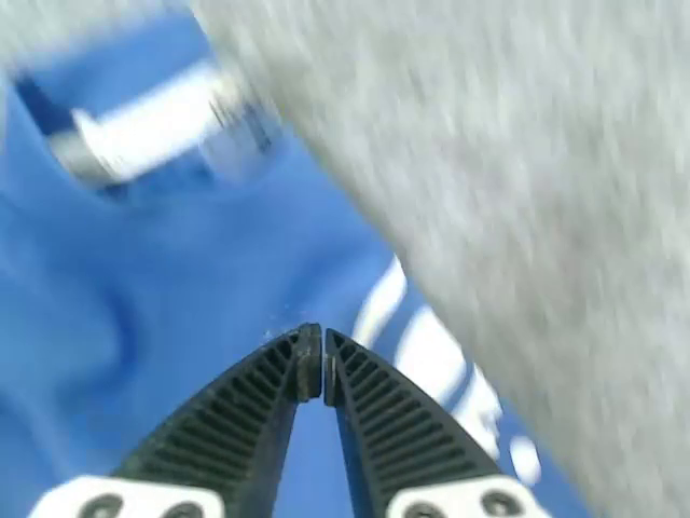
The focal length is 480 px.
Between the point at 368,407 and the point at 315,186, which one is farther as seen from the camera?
the point at 315,186

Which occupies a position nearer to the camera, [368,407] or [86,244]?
[368,407]

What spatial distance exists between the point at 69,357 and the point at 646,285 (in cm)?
20.6

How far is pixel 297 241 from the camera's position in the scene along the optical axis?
0.541ft

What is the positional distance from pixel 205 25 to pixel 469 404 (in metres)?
0.16

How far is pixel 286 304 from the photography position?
0.17 meters

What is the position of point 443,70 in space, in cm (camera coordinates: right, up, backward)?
(3.0, 6.4, -16.5)

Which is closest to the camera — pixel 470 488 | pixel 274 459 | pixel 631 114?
pixel 470 488

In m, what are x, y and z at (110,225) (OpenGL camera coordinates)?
(-0.077, 0.011, -0.154)

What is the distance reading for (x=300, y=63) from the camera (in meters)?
0.16

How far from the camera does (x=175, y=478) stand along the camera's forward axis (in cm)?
8.0

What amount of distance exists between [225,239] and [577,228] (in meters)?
0.13

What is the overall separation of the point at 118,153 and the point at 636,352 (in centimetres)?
19.9

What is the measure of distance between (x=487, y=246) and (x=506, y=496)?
11.1 centimetres

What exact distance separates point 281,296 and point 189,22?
0.09 meters

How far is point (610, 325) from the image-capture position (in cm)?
18.5

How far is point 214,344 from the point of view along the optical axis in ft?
0.55

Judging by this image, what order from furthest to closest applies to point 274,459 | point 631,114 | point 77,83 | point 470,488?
1. point 631,114
2. point 77,83
3. point 274,459
4. point 470,488

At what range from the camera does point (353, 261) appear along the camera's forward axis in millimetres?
167

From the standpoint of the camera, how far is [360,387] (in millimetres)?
107

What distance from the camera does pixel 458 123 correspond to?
0.17 meters

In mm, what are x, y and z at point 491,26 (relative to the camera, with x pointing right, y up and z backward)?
(46, 79, -165)

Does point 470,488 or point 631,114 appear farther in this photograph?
point 631,114
